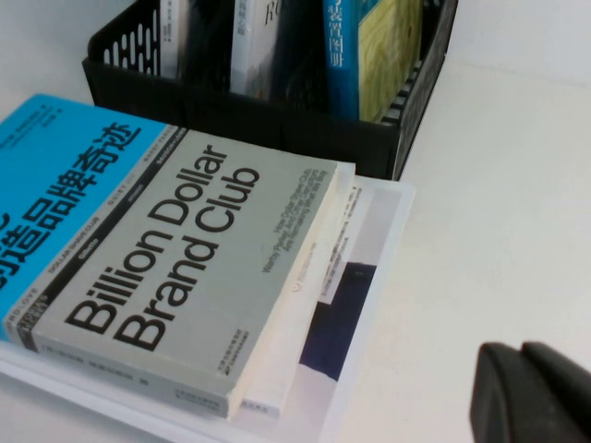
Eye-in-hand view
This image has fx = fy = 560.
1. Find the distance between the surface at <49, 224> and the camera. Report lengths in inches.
12.9 in
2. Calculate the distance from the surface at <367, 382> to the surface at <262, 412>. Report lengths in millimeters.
89 mm
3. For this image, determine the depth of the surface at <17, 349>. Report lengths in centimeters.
30.3 cm
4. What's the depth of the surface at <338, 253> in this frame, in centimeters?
35.9 cm
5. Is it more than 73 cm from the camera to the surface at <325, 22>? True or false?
false
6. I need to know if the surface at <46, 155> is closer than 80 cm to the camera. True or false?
true
